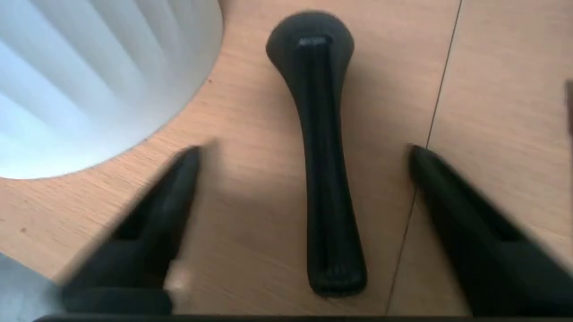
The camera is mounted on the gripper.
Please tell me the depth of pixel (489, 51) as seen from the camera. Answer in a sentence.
Seen from the camera, pixel (489, 51) lies at a depth of 0.154 m.
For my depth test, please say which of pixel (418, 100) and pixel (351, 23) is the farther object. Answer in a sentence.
Depth comparison of pixel (418, 100) and pixel (351, 23): the farther is pixel (351, 23).
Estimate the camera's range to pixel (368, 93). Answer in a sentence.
Judging by eye, pixel (368, 93) is 0.151 m from the camera.
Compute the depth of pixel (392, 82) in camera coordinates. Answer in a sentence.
The depth at pixel (392, 82) is 0.152 m.
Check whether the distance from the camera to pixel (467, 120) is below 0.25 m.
Yes.
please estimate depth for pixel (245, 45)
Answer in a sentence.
Seen from the camera, pixel (245, 45) lies at a depth of 0.174 m.
